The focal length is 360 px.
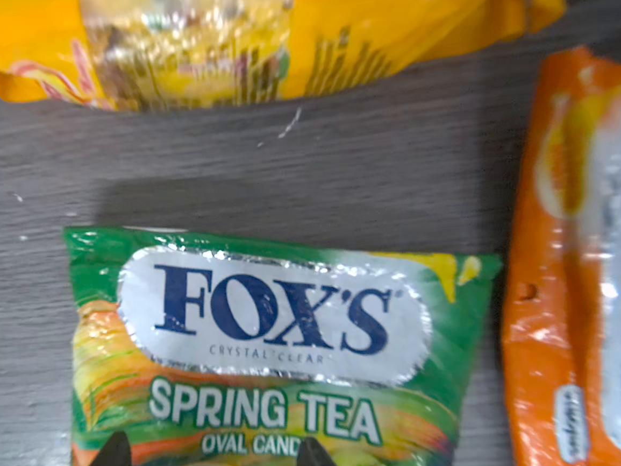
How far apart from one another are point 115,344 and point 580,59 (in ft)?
0.48

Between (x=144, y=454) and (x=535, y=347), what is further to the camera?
(x=535, y=347)

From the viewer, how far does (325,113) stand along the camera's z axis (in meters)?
0.14

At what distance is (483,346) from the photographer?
0.15 meters

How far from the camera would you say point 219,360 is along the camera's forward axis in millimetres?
103

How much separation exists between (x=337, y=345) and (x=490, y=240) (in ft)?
0.23

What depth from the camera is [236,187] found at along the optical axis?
131mm

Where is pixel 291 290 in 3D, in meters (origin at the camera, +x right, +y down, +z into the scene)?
(-0.007, 0.016, 0.109)

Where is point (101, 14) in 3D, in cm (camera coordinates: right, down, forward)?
(-4.9, -4.9, 7.7)

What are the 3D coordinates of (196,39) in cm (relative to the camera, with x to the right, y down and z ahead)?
(-2.8, -4.4, 8.5)

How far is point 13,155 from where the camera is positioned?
0.382ft

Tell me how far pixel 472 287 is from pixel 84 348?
0.12 metres

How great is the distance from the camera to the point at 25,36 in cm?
7.6

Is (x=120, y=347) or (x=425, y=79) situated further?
(x=425, y=79)

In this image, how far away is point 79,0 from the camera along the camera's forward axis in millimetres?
75

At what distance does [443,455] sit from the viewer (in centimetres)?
12.2

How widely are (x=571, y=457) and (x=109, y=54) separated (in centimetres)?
17.7

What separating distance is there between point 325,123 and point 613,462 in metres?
0.13

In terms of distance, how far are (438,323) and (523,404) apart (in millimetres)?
42

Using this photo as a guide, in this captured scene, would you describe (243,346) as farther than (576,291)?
No

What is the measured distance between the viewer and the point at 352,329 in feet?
0.38
